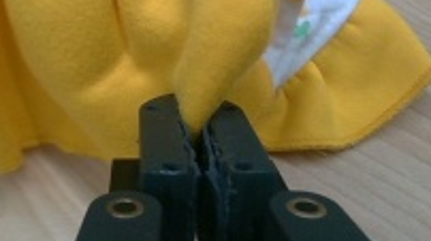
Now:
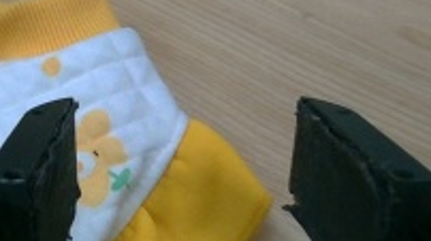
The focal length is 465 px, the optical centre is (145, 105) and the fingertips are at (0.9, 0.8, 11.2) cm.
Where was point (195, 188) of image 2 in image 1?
[363, 51]
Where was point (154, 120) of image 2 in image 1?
out of view
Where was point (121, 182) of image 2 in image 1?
[301, 32]
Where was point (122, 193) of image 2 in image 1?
[301, 41]
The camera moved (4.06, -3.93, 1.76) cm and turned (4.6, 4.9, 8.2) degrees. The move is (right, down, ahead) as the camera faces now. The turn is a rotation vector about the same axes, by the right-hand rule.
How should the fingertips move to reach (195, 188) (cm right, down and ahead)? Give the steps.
Match in image 1: (363, 51)
Lens distortion: small
Without the rotation = (363, 51) rotated by (-4.6, -4.9, -8.2) degrees = (308, 63)
Disparity in y = 63 − 188 = -125 px
Pixels from centre = 63 − 105 = -42 px
Depth = (focal length × move down − pixels from centre × move ahead) / disparity = (465 × (-3.93) − (-42) × 1.76) / (-125) = (-1827.45 − (-73.92)) / (-125) = -1753.53 / (-125) = 14.0 cm
Right of the camera = (x − centre x) × depth / focal length = (195 − 145) × 14.0 / 465 = 1.5 cm
Down from the camera = (y − centre y) × depth / focal length = (188 − 105) × 14.0 / 465 = 2.5 cm
Offset = (right, down, depth) − fingertips = (1.5, 2.5, 14.0) − (0.9, 0.8, 11.2) = (0.6, 1.7, 2.8) cm
Would closing now pinch that exact spot? no
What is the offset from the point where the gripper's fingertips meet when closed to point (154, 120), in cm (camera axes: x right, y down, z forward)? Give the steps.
Match in image 1: out of view, so can't triangulate
Estimated depth ≈ 14.2 cm
Right of the camera = (x − centre x) × depth / focal length = (154 − 145) × 14.2 / 465 = 0.3 cm
Down from the camera = (y − centre y) × depth / focal length = (120 − 105) × 14.2 / 465 = 0.5 cm
Offset = (right, down, depth) − fingertips = (0.3, 0.5, 14.2) − (0.9, 0.8, 11.2) = (-0.6, -0.3, 3.0) cm
Would closing now pinch that exact spot? no
